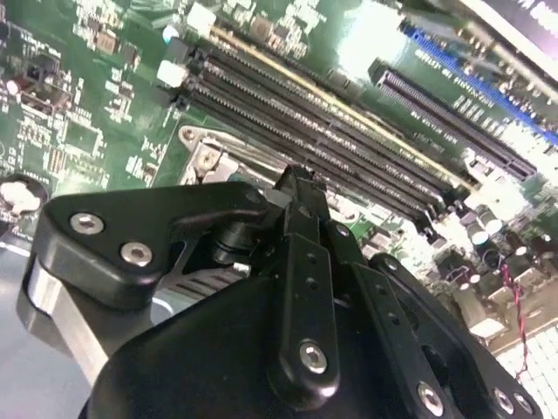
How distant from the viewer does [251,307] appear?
7.6cm

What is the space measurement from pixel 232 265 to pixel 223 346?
0.149ft

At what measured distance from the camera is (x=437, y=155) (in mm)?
166

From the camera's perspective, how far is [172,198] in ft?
0.298

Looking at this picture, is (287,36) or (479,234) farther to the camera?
(479,234)

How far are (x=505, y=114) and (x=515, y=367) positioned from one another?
0.460 ft

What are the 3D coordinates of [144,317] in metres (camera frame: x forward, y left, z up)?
(0.071, 0.027, -0.022)

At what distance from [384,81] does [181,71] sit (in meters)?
0.080

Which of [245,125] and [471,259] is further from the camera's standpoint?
[471,259]

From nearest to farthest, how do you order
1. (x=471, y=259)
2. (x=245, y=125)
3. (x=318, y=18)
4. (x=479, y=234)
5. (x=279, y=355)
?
(x=279, y=355) < (x=318, y=18) < (x=245, y=125) < (x=479, y=234) < (x=471, y=259)

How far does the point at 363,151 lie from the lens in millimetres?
165

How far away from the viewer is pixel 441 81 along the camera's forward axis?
0.146 metres

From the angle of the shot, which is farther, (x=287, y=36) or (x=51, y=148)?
(x=51, y=148)

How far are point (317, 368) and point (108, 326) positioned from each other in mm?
40

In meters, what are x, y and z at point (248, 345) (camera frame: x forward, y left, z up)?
(0.067, 0.006, -0.027)

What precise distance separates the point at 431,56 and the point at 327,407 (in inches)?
5.33

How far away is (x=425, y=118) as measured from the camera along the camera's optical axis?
0.490 feet

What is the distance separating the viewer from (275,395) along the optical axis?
2.37 inches

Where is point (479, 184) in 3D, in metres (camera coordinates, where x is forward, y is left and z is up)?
(0.162, -0.096, 0.011)

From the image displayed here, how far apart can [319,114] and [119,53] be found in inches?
3.50

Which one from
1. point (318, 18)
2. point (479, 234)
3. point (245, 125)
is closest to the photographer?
point (318, 18)

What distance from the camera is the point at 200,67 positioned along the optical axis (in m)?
0.139

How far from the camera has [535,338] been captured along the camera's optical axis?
0.187m
